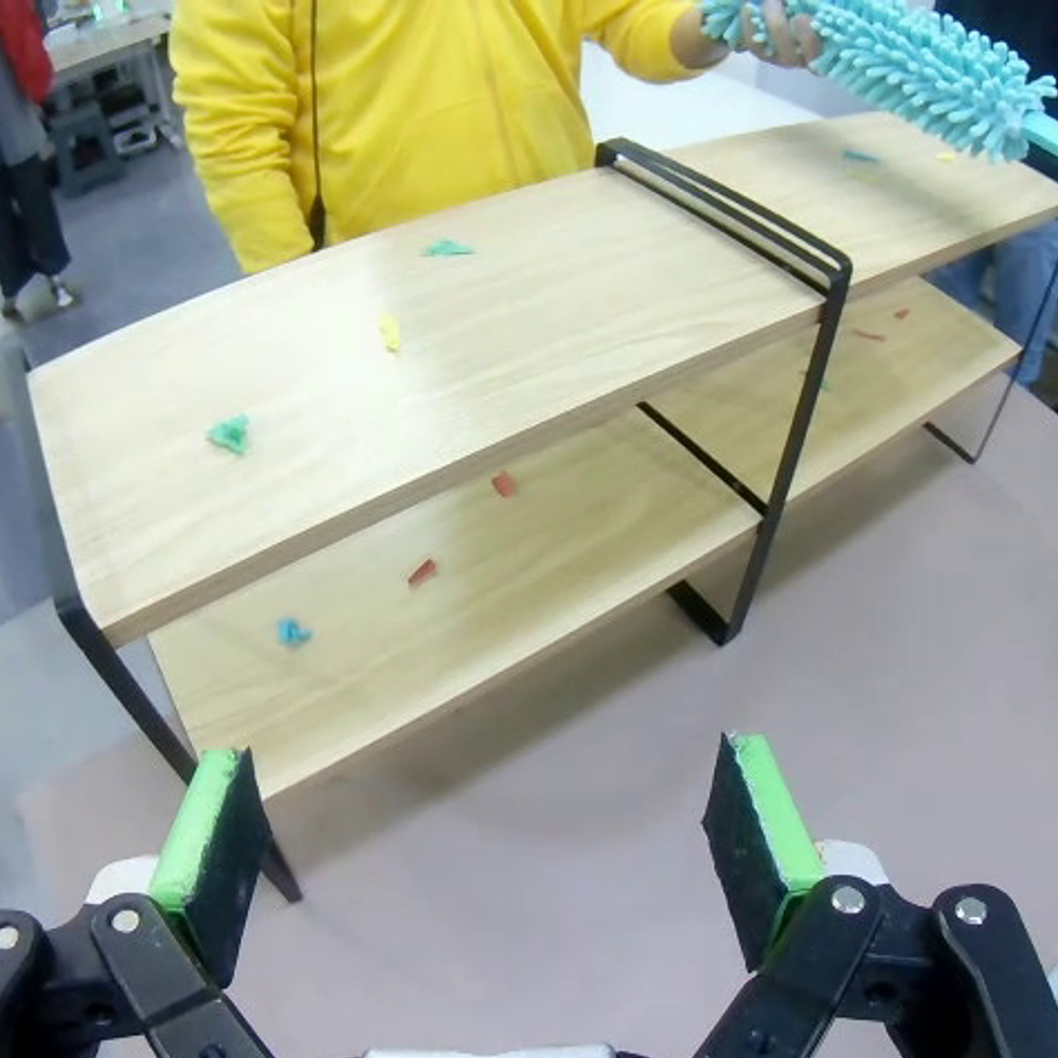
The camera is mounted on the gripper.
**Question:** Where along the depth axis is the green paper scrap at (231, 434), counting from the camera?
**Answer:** Depth: 0.344 m.

